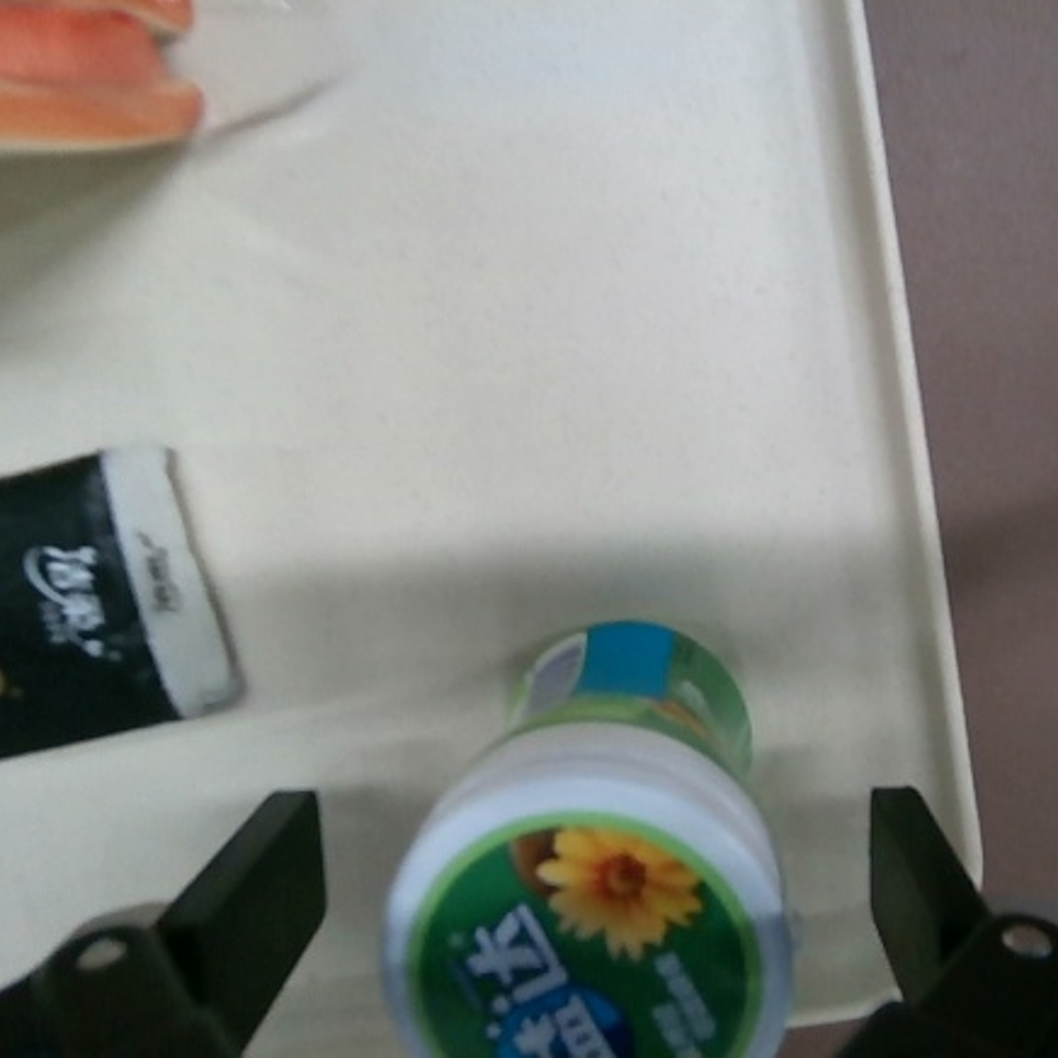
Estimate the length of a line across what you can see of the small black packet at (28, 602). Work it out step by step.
Actual size ~ 5.1 cm
Opposite edges: (1, 479), (60, 742)
Apparent size = sqrt((60 - 1)**2 + (742 - 479)**2) = 270 px
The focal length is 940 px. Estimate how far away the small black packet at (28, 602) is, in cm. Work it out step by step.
Depth = focal length * actual size / apparent size = 940 * 5.1 / 270 = 17.8 cm
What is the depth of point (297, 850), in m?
0.13
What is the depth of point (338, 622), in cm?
20.0
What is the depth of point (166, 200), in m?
0.19
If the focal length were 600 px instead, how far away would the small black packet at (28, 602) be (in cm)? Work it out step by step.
Depth = focal length * actual size / apparent size = 600 * 5.1 / 270 = 11.3 cm
